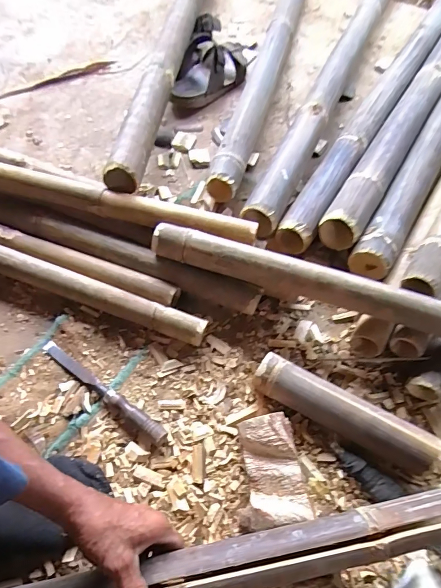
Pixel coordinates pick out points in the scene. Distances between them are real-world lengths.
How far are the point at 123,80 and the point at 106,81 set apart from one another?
1.50 inches

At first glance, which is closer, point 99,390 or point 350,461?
point 350,461

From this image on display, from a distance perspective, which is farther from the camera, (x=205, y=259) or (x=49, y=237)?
(x=49, y=237)

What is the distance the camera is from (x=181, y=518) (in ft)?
1.504

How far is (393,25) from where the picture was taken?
1.170 meters

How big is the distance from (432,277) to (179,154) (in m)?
0.545

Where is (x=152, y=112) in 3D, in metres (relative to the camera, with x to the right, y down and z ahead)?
(-0.119, -0.305, 0.730)

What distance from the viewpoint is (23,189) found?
0.655 m

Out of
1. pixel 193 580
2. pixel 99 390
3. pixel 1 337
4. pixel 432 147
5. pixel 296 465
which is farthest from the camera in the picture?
pixel 432 147

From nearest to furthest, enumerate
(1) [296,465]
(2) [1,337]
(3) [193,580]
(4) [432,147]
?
(3) [193,580], (1) [296,465], (2) [1,337], (4) [432,147]

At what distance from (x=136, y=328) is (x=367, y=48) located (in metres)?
0.954

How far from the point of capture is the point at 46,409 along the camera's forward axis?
0.531 m

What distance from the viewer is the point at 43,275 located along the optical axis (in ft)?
2.002

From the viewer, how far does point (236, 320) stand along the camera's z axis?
0.632 m

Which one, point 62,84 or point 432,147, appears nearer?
point 432,147

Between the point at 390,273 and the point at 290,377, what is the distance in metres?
0.260

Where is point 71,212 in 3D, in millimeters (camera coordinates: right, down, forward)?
(-250, -123, 671)

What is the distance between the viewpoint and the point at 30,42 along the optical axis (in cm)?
105.0

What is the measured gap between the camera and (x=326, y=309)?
2.136ft

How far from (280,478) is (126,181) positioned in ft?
1.687

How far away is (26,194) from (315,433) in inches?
23.55

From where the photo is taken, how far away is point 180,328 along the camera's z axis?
574mm

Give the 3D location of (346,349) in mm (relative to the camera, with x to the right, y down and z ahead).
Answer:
(207, 101, 605)
